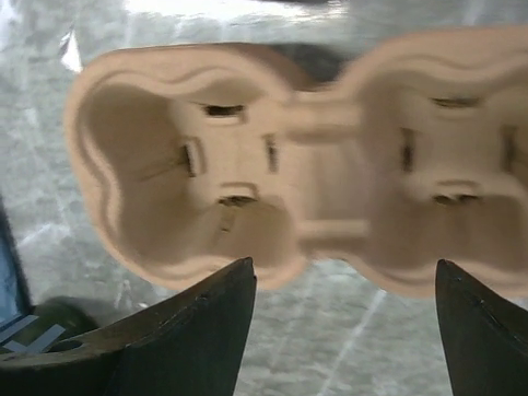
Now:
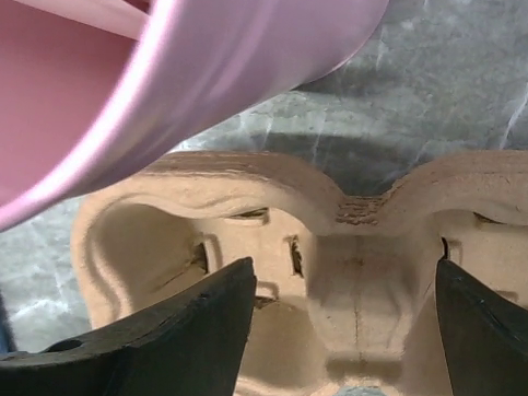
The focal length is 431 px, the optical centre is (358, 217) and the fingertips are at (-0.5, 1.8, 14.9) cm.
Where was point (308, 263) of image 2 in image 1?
[282, 154]
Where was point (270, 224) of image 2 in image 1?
[248, 124]
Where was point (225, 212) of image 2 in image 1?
[200, 88]
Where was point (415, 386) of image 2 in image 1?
[379, 259]
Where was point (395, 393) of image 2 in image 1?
[360, 263]
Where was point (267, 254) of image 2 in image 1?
[246, 154]
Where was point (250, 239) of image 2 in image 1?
[231, 139]
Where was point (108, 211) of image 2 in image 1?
[96, 92]
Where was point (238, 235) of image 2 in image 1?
[219, 136]
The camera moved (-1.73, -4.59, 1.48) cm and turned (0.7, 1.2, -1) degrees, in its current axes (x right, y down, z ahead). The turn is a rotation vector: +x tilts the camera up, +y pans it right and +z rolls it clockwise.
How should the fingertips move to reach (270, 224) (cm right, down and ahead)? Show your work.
Match in image 1: (248, 124)
Lens distortion: small
Corrected for the turn = (248, 124) rotated by (-0.7, -1.2, 1) degrees = (240, 127)
Parallax in y = 127 - 224 = -97 px
Pixels from centre = 127 - 217 = -90 px
Depth = (focal length · move down - pixels from centre · move ahead) / parallax = (431 · (-4.59) - (-90) · 1.48) / (-97) = (-1978.29 - (-133.2)) / (-97) = -1845.09 / (-97) = 19.0 cm
Right of the camera = (x - centre x) · depth / focal length = (270 - 358) · 19.0 / 431 = -3.9 cm
Down from the camera = (y - centre y) · depth / focal length = (224 - 217) · 19.0 / 431 = 0.3 cm
Offset = (right, down, depth) - fingertips = (-3.9, 0.3, 19.0) - (-0.5, 1.8, 14.9) = (-3.4, -1.5, 4.1) cm
Between the fingers? no
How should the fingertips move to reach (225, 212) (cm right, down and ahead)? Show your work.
Match in image 1: (200, 88)
Lens distortion: small
Corrected for the turn = (200, 88) rotated by (-0.7, -1.2, 1) degrees = (193, 90)
Parallax in y = 90 - 212 = -122 px
Pixels from centre = 90 - 217 = -127 px
Depth = (focal length · move down - pixels from centre · move ahead) / parallax = (431 · (-4.59) - (-127) · 1.48) / (-122) = (-1978.29 - (-187.96)) / (-122) = -1790.33 / (-122) = 14.7 cm
Right of the camera = (x - centre x) · depth / focal length = (225 - 358) · 14.7 / 431 = -4.5 cm
Down from the camera = (y - centre y) · depth / focal length = (212 - 217) · 14.7 / 431 = -0.2 cm
Offset = (right, down, depth) - fingertips = (-4.5, -0.2, 14.7) - (-0.5, 1.8, 14.9) = (-4.0, -2.0, -0.2) cm
Between the fingers? maybe
